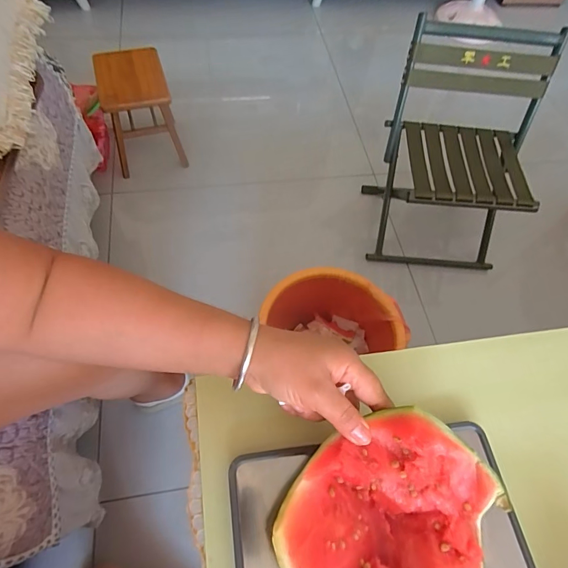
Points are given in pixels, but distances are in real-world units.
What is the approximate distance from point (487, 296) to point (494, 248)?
0.612 ft

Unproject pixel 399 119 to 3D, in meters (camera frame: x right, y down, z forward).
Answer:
(0.289, -0.411, 0.978)

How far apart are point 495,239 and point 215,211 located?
1.056m

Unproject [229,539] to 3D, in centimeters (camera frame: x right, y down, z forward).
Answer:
(-4.8, 22.3, 33.2)

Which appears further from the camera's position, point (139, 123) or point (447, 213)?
point (447, 213)

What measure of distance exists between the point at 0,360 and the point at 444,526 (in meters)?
0.420

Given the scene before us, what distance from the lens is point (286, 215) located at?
4.148ft

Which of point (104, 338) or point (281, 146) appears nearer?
point (104, 338)

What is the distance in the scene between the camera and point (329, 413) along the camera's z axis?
0.290 metres

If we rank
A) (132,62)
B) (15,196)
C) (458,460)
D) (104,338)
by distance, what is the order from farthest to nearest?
(132,62) > (15,196) > (104,338) > (458,460)

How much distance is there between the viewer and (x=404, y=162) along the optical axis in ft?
4.204

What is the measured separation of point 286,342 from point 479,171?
99.5 centimetres

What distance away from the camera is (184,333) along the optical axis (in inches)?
12.28

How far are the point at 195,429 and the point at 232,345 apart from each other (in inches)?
4.73

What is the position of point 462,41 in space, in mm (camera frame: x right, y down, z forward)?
(408, -556, 902)

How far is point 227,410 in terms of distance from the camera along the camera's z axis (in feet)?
1.250

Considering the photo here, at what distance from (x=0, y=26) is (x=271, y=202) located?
775 mm

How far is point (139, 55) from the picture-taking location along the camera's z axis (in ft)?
3.365

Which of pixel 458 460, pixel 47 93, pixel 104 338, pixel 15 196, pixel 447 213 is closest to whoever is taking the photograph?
pixel 458 460

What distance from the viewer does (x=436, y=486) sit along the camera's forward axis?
0.931 feet

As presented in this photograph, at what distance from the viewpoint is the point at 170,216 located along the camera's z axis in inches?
47.52

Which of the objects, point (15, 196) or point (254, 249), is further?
point (254, 249)

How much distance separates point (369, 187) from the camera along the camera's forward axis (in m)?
1.199
